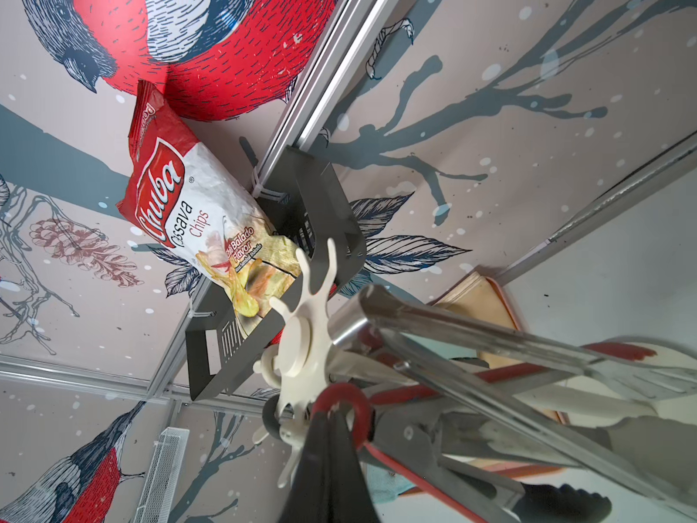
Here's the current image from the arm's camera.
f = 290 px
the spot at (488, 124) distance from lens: 0.388 meters.
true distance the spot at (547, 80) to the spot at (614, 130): 0.127 meters.
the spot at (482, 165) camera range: 0.431 meters.
